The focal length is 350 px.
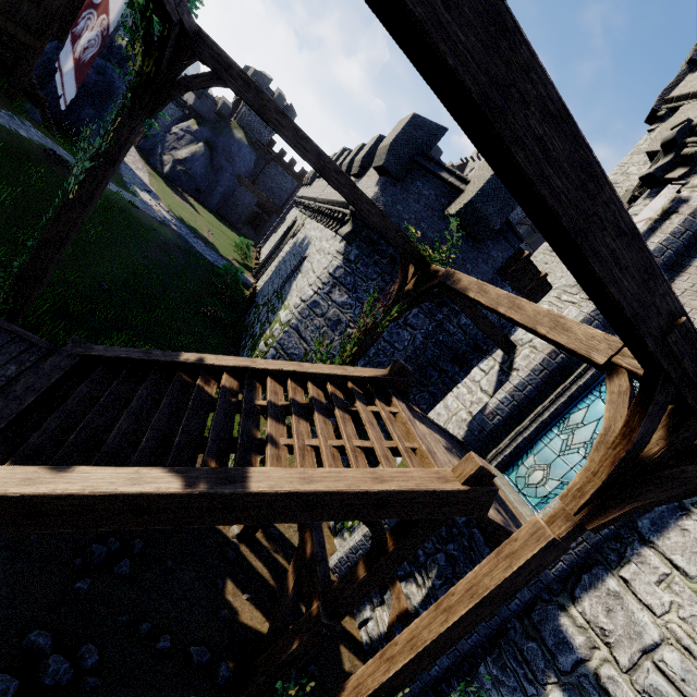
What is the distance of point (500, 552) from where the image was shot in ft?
11.2

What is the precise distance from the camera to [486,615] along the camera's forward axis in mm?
3453

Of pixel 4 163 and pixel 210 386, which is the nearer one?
pixel 210 386

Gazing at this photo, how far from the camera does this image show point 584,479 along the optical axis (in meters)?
3.18

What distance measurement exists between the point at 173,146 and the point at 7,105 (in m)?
32.5

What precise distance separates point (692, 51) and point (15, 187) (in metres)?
25.9

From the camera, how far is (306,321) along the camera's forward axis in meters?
13.3

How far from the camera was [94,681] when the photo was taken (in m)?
4.20

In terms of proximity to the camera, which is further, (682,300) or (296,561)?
(682,300)

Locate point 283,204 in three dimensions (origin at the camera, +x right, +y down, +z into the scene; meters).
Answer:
(-10.19, -22.68, 54.78)

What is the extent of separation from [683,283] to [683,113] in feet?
28.3

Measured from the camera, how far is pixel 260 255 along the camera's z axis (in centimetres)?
3688

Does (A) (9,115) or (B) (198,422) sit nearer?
(B) (198,422)

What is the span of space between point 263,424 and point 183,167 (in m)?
41.0

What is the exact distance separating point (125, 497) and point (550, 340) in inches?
202

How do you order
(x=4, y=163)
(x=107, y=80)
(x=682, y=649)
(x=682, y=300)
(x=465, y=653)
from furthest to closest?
1. (x=107, y=80)
2. (x=4, y=163)
3. (x=682, y=300)
4. (x=465, y=653)
5. (x=682, y=649)

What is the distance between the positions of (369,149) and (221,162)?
1473 inches

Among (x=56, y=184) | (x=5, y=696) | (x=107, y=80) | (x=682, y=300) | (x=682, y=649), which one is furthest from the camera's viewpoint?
(x=107, y=80)

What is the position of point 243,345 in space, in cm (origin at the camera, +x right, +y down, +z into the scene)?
(-515, -13, 1706)

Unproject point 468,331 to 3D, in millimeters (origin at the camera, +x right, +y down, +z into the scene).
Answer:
(4780, -671, 13844)

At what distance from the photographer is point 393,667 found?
3.57m

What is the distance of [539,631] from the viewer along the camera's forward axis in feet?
18.9

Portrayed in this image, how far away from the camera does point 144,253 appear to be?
17562mm
